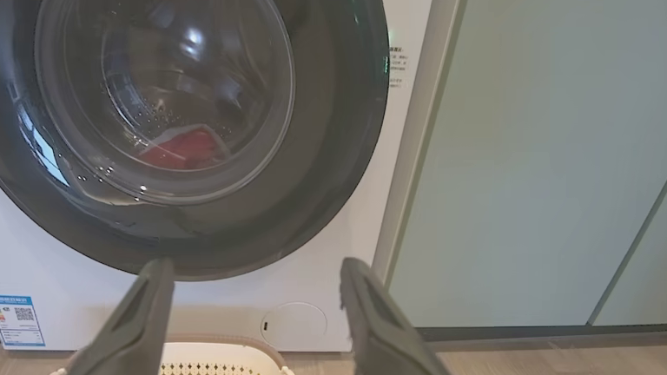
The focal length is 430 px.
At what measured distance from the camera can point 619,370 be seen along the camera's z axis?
34.99 inches

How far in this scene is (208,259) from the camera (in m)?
0.57

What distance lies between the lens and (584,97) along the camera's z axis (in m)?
0.64

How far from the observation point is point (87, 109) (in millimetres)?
520

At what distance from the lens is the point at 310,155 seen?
0.55 metres

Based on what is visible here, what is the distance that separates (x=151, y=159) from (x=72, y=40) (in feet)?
0.56

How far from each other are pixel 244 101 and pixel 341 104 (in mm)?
124

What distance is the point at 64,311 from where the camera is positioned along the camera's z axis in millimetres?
621

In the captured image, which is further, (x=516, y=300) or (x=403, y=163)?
(x=516, y=300)

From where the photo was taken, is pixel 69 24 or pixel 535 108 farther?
pixel 535 108

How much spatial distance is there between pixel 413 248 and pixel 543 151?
0.748ft

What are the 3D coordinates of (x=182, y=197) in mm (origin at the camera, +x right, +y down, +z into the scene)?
(-203, 13, 558)

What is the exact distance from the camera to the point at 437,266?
72.0 centimetres

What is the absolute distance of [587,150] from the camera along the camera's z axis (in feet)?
2.22

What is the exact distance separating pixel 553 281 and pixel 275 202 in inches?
20.92

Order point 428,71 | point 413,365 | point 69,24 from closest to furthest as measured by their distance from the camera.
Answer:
point 413,365 → point 69,24 → point 428,71

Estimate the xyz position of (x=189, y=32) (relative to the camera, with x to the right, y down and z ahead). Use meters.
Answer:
(-0.171, -0.185, 0.504)
